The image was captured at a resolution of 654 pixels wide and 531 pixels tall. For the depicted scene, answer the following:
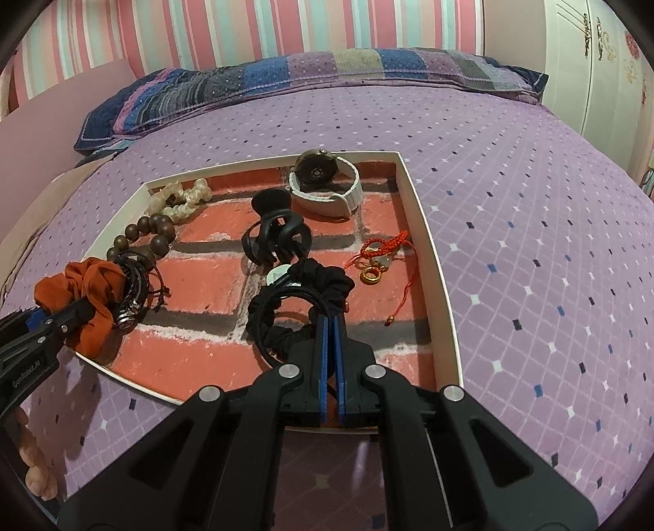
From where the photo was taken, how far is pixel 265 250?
175mm

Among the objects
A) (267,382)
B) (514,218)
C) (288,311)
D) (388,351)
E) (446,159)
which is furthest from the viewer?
(446,159)

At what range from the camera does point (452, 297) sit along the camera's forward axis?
0.16 m

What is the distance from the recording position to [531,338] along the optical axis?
4.86 inches

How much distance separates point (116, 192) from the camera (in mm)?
375

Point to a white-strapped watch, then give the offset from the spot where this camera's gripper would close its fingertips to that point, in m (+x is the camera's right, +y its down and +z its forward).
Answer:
(327, 184), offset (0.000, -0.116, 0.130)

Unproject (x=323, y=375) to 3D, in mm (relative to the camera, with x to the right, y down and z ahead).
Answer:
(-1, 39, 79)

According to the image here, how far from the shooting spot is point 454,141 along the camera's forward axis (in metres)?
0.33

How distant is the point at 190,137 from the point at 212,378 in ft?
1.99

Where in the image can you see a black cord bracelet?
[135,282]

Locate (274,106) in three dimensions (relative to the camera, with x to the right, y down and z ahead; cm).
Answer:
(-14.1, -41.6, 58.6)

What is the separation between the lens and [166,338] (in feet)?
0.50

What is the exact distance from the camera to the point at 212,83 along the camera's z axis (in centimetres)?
71.3

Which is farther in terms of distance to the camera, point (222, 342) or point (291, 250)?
point (291, 250)

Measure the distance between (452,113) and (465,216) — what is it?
0.41 meters

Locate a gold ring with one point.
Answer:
(372,280)

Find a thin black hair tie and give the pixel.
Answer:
(286,311)

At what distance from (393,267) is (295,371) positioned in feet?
0.40

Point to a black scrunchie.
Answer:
[327,278]

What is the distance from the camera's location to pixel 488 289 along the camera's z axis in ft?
0.51

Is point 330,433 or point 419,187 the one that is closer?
point 330,433

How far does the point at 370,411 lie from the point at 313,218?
0.595 feet
